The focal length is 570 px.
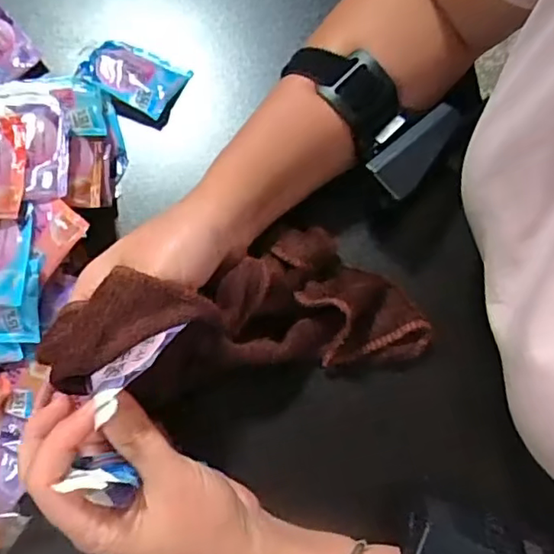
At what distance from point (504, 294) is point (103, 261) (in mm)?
200

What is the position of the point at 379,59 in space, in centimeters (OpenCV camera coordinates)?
(5.9, -12.6, 32.8)

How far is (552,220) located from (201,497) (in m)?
0.20

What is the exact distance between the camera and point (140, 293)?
0.891ft

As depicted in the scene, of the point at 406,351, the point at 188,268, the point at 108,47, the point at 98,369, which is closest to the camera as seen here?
the point at 98,369

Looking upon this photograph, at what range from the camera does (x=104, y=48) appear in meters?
0.40

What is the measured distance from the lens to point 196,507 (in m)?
0.26

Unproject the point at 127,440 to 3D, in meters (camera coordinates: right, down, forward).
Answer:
(-0.067, 0.073, 0.254)

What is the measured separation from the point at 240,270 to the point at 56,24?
0.25 m

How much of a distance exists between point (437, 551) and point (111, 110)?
1.058 ft

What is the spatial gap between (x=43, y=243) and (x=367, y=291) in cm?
18.7

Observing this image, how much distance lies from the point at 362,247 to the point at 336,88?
96 mm

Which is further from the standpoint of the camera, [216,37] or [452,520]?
[216,37]

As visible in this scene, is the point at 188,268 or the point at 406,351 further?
the point at 406,351

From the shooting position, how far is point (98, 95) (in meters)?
0.38

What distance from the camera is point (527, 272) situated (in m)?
0.26

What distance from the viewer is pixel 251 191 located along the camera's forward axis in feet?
1.02

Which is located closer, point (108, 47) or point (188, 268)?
point (188, 268)

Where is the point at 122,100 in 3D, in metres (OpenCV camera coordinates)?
(-0.103, -0.118, 0.380)

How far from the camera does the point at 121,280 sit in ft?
0.89

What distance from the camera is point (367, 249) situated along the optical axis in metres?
0.35

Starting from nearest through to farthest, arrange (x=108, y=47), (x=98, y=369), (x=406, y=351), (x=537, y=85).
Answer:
1. (x=537, y=85)
2. (x=98, y=369)
3. (x=406, y=351)
4. (x=108, y=47)

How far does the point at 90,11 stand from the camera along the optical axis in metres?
0.41
